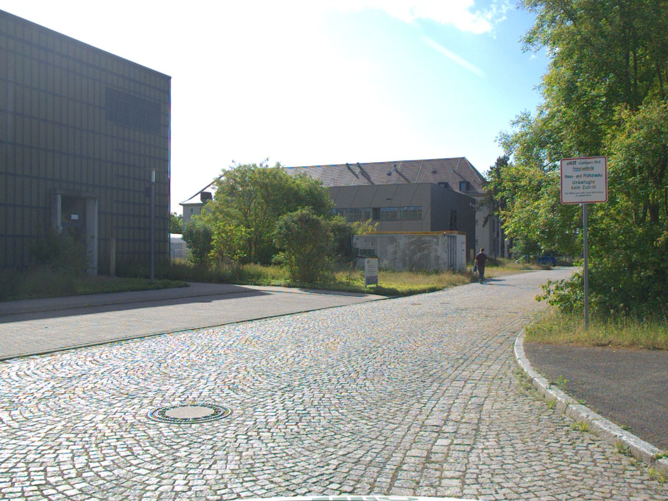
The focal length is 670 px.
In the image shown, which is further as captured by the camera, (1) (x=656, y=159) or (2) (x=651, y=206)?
(2) (x=651, y=206)

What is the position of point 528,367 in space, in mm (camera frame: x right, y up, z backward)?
(2501, -1425, -8681)

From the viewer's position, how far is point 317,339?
11.6m

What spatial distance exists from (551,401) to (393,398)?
1.60m

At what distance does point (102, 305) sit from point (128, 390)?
35.6 ft

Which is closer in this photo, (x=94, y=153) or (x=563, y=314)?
(x=563, y=314)

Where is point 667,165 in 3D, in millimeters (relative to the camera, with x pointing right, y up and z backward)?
(6832, 1649, -13849)

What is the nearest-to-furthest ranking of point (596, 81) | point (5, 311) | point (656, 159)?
point (656, 159) → point (596, 81) → point (5, 311)

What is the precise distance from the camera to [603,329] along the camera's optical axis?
10966mm

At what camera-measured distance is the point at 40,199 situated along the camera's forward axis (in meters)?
28.3

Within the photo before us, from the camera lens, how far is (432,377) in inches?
324

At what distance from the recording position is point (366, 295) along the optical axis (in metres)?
24.2

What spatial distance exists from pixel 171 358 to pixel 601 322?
7.66m

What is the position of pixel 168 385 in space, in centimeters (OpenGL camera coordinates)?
(-185, -143, -753)

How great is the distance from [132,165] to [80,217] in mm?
3954

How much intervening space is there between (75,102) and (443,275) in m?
19.1

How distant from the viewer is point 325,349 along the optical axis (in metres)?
10.3

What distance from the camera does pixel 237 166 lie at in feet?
145

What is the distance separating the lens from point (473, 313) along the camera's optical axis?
17.2 metres

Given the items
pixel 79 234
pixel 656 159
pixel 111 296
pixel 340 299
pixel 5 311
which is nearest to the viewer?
pixel 656 159

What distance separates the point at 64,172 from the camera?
96.7ft

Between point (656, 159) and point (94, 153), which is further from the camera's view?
point (94, 153)

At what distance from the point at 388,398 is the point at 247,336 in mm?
5261
